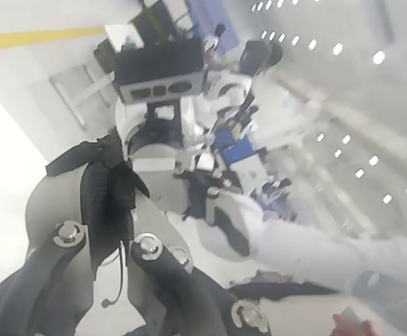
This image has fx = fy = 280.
Query: Roughly how far is pixel (85, 267) from pixel (290, 23) in the actual scene? Round it. Write numbers in words.
Result: Eight hundred sixteen centimetres
Query: Give the 3D distance separating pixel (104, 149) and pixel (95, 219). Round it. Write numbers in words.
Result: Three centimetres
Query: Work out how far pixel (282, 87) is from the camera's viewpoint. Round it. Write numbers in words.
Result: Seven hundred fifty centimetres
Query: What's the camera depth reading for pixel (104, 149)? Round it. Write numbers in words.
Result: Thirteen centimetres
Query: Pixel (383, 166) is less than 1000 centimetres from camera, true? Answer yes or no.
Result: Yes
Query: Is pixel (95, 219) out past 7 centimetres from the camera? Answer yes or no.
Result: Yes
Query: At what distance from the camera does pixel (290, 23) appear? Round it. Write numbers in words.
Result: Seven hundred thirty-five centimetres
